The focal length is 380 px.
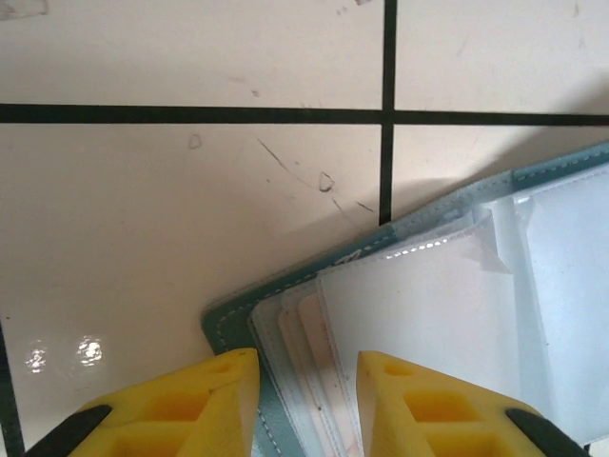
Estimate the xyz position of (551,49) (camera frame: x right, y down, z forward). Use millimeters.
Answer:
(77, -56, 115)

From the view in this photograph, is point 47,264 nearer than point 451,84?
Yes

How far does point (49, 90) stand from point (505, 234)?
12.1 cm

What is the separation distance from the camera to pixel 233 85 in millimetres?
90

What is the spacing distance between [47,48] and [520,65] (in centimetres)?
12.5

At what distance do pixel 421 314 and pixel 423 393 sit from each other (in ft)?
0.13

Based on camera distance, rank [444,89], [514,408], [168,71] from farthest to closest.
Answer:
[444,89]
[168,71]
[514,408]

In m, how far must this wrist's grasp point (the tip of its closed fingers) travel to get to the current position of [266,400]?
0.02

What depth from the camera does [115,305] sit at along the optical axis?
92 mm

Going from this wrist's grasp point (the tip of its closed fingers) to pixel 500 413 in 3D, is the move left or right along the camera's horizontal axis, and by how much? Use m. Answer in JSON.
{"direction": "right", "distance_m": 0.031}

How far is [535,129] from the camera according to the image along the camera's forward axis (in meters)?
0.12

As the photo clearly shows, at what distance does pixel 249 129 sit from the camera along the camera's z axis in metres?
0.09

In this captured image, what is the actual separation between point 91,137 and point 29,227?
2.4cm

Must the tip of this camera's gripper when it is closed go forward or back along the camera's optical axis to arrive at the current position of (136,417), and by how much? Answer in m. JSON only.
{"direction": "back", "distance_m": 0.032}

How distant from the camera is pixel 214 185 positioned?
0.09 meters

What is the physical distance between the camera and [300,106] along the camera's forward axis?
3.78 inches

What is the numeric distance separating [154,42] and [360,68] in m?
0.05

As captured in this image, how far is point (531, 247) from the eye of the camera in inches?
4.36

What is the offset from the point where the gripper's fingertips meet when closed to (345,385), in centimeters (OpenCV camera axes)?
(1.1, 1.1, 1.5)

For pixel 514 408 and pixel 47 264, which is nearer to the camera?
pixel 514 408

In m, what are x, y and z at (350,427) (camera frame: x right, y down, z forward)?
(0.015, 0.060, 0.114)

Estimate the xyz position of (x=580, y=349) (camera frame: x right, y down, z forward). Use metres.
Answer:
(0.096, 0.041, 0.129)

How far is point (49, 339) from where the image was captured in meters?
0.09

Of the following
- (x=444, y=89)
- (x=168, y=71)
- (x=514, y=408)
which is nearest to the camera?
(x=514, y=408)

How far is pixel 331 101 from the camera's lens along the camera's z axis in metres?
0.10

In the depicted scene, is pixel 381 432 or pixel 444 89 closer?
pixel 381 432
